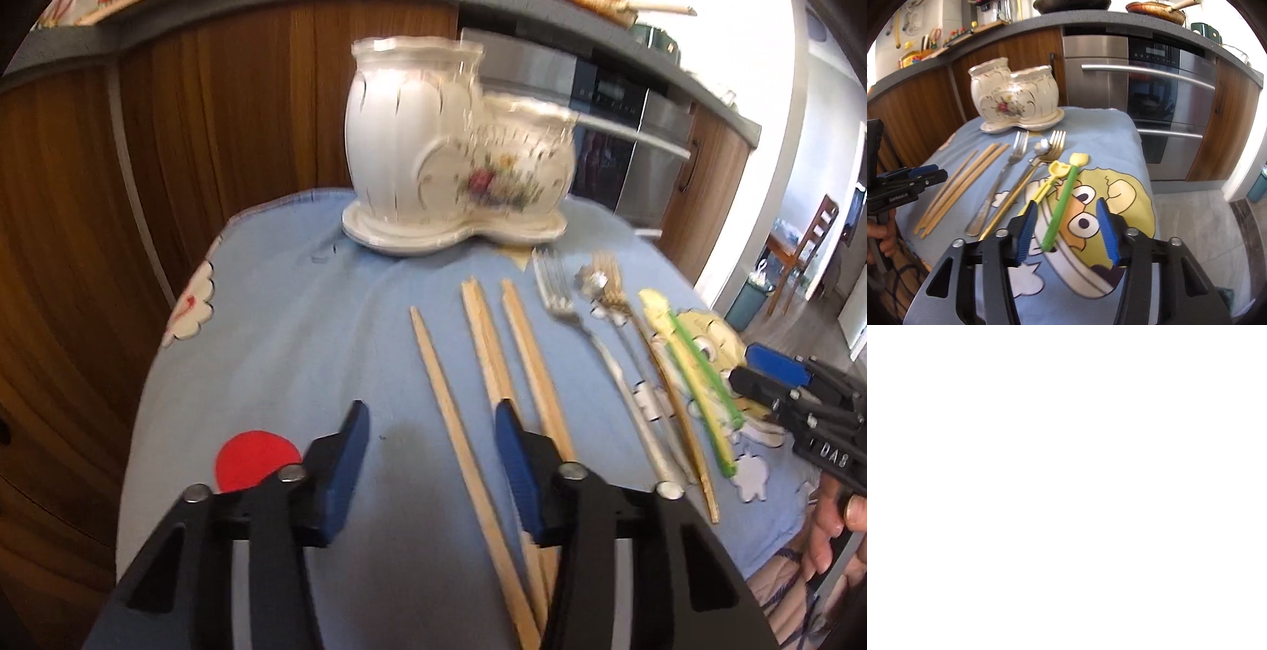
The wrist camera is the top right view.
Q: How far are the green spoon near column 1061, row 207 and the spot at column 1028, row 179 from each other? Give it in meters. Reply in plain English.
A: distance from the green spoon near column 1061, row 207 to the spot at column 1028, row 179 is roughly 0.061 meters
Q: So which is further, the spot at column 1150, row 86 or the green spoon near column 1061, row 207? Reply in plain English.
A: Of the spot at column 1150, row 86 and the green spoon near column 1061, row 207, the one farther from the camera is the spot at column 1150, row 86.
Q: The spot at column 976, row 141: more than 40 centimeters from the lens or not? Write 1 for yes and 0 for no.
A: 0
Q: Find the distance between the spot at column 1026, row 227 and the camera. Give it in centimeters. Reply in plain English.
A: In this image, the depth of the spot at column 1026, row 227 is roughly 8.6 centimeters.
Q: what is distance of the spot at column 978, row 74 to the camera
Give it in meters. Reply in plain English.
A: The spot at column 978, row 74 sits 0.207 meters from the camera.
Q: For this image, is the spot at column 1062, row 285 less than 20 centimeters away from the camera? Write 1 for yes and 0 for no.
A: 1
